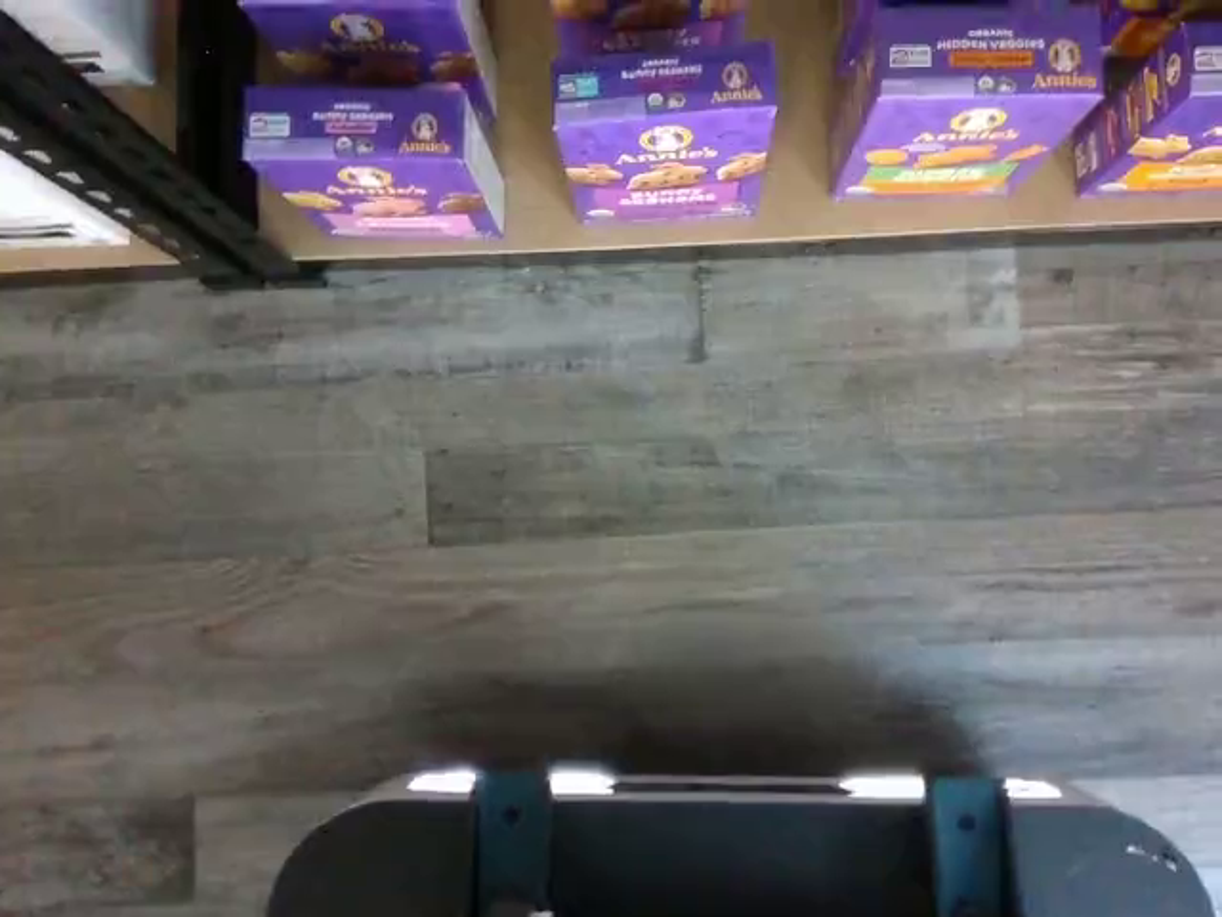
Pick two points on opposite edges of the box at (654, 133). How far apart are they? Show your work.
Physical size ≈ 13.7 cm
Endpoints: (558, 139), (772, 127)
Size in pixels = √((772 − 558)² + (139 − 127)²) = 214 px
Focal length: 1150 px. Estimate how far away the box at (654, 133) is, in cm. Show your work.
Distance = focal length × physical size ÷ size in pixels = 1150 × 13.7 ÷ 214 = 73.6 cm
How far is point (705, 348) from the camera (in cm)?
97.2
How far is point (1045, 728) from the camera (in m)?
0.928
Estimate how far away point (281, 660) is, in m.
0.963
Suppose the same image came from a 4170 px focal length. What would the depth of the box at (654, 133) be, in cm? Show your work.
Distance = focal length × physical size ÷ size in pixels = 4170 × 13.7 ÷ 214 = 267.0 cm
